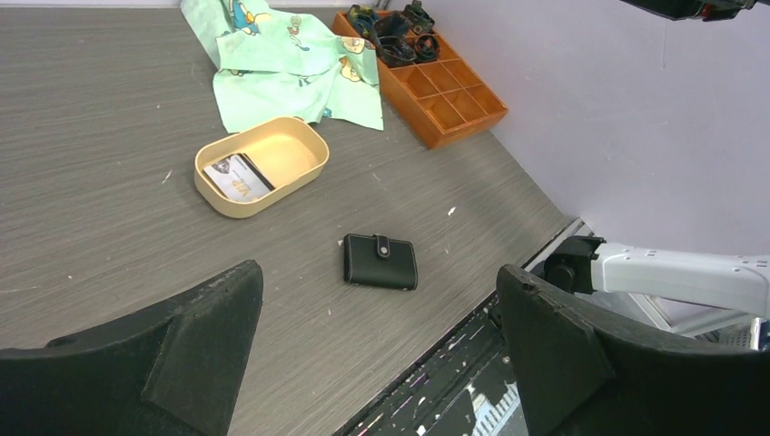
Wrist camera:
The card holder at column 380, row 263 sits 40 cm from the gripper's fingertips.
